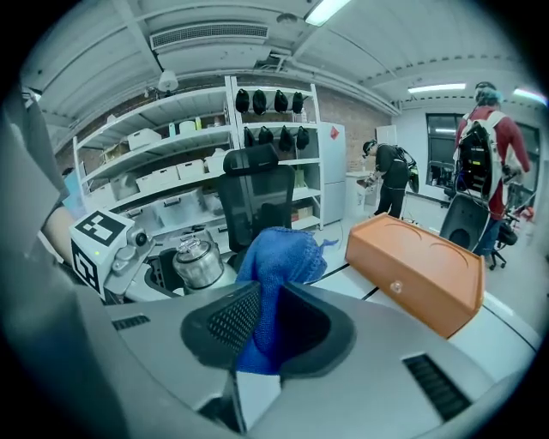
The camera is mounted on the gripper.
What distance is the cloth from the camera at? Roughly is fine. Tell me briefly.

4 in from the camera.

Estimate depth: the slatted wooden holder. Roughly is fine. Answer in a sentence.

I don't see any slatted wooden holder in this image.

